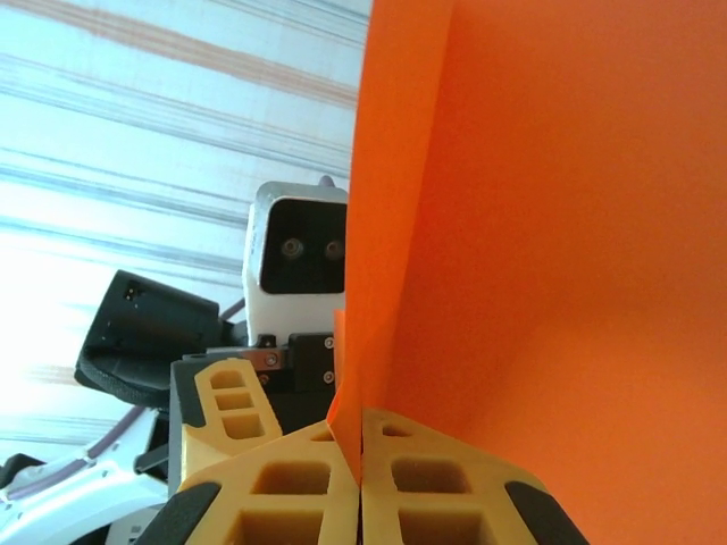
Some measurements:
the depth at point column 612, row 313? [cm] about 14.2 cm
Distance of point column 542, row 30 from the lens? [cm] about 14.0 cm
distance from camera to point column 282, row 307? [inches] about 7.5 in
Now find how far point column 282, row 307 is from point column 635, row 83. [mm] about 150 mm
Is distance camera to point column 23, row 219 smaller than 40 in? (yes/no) yes
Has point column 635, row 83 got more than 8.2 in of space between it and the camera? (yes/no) no
